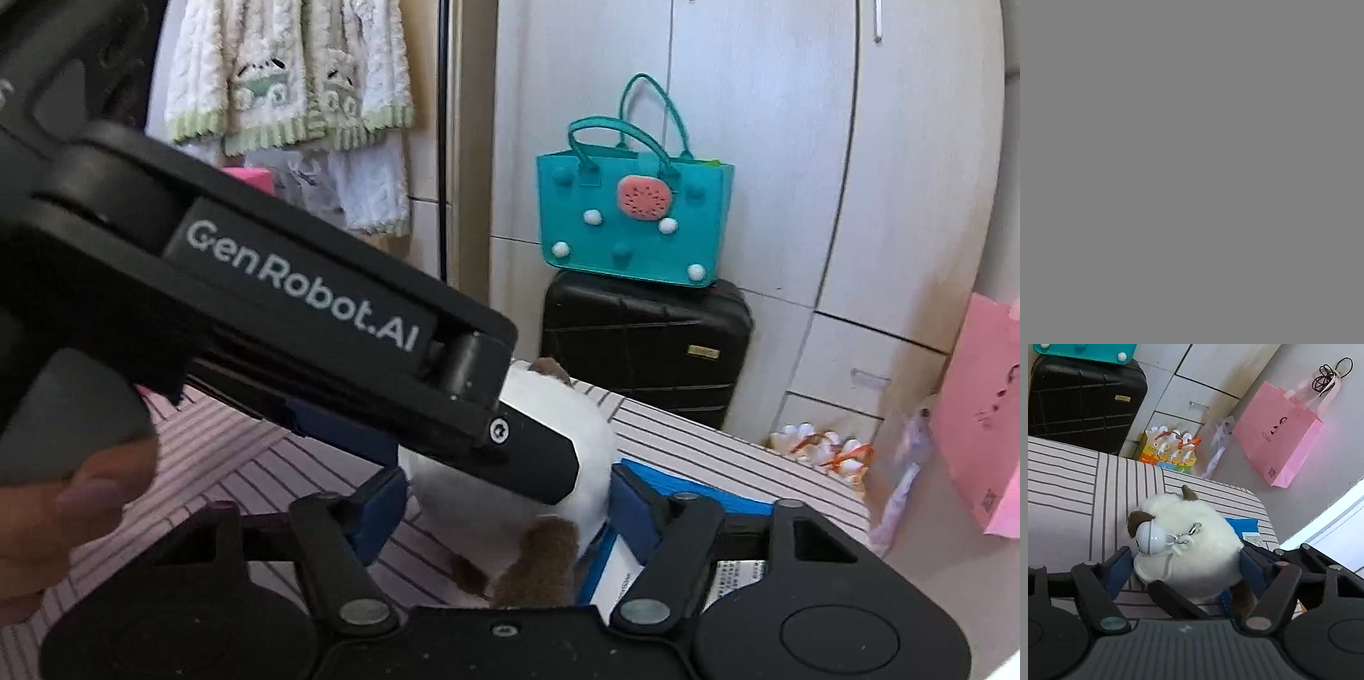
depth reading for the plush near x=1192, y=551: 139 millimetres.
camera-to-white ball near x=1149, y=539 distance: 141 millimetres.
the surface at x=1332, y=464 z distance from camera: 645 millimetres.
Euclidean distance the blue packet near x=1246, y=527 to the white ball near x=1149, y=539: 136 millimetres.
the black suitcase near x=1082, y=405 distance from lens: 601 millimetres.
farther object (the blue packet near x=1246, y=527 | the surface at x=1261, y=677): The blue packet near x=1246, y=527.
